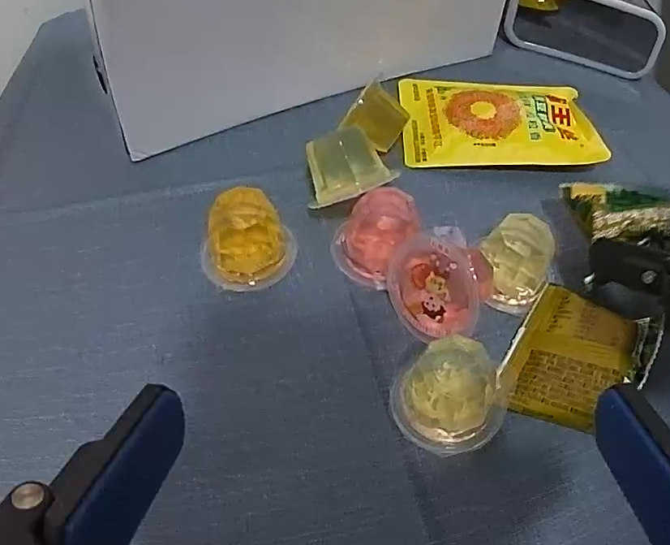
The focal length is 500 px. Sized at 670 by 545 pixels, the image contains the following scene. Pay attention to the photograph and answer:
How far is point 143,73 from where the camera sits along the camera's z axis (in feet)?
0.77

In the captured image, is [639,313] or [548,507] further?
[639,313]

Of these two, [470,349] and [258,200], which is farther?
[258,200]

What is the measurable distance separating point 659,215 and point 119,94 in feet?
0.92

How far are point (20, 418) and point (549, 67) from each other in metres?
0.43

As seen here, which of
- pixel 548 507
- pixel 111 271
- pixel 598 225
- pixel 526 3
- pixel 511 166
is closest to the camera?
pixel 548 507

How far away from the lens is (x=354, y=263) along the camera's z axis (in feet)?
0.76

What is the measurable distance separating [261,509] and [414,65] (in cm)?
29.6

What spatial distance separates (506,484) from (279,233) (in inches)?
5.76

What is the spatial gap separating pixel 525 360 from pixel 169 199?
197 mm

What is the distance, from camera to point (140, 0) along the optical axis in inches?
7.97

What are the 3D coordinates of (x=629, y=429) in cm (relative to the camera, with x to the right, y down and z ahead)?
(5.9, 3.3, 8.5)

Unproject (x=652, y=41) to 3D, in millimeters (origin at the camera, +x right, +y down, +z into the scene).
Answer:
(263, -194, 323)

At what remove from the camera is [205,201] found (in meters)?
0.26

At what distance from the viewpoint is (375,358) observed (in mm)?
208

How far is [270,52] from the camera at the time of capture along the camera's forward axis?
0.27m

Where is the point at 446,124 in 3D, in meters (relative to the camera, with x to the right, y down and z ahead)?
(0.066, -0.089, 0.287)

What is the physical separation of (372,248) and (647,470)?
163mm

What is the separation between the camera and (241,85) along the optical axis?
0.27 meters

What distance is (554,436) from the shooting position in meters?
0.19

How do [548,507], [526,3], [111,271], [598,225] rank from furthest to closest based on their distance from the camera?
[526,3]
[111,271]
[598,225]
[548,507]

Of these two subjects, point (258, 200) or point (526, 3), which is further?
point (526, 3)

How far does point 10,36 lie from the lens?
1.563 feet
